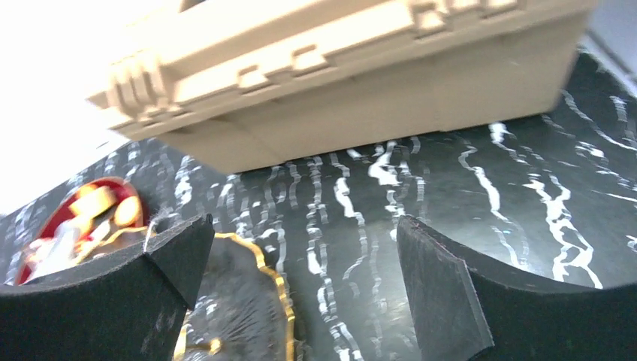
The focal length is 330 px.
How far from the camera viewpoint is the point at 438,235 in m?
0.11

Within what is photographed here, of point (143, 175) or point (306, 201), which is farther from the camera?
point (143, 175)

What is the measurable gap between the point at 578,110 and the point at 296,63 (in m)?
0.28

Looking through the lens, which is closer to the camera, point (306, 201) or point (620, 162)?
point (620, 162)

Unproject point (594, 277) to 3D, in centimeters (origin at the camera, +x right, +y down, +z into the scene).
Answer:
(22.0, 7.5, 25.7)

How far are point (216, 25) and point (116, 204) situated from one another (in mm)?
448

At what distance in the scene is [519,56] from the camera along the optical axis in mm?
242

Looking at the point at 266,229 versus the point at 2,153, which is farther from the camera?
the point at 2,153

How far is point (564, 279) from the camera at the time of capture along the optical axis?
265mm

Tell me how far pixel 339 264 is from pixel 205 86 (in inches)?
8.70

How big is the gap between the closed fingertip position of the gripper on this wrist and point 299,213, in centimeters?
25.5

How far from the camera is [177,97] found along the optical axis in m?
0.28

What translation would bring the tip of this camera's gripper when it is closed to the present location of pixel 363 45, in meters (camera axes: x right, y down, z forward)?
(0.038, -0.109, 0.066)

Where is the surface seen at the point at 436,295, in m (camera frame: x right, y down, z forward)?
(0.036, 0.034, 0.100)

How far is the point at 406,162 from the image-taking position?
1.202 ft

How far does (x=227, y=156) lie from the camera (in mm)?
411

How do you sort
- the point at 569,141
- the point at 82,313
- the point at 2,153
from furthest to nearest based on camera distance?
the point at 2,153 → the point at 569,141 → the point at 82,313

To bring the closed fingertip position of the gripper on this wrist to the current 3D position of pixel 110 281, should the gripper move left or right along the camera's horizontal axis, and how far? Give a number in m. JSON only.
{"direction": "left", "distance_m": 0.042}

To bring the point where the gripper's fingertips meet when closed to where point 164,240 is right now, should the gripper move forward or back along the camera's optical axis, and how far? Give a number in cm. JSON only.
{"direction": "back", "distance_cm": 4.0}

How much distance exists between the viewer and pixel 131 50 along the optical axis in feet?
0.93

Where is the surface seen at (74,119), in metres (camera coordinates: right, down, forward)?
(-0.463, -0.121, 0.610)

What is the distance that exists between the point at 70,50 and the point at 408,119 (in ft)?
1.74

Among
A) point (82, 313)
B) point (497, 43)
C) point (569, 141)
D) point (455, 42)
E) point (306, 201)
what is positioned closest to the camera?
point (82, 313)

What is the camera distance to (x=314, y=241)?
0.38 m

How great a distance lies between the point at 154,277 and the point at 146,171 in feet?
1.79

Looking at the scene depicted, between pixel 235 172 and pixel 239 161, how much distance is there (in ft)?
0.14

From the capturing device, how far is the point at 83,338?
68 millimetres
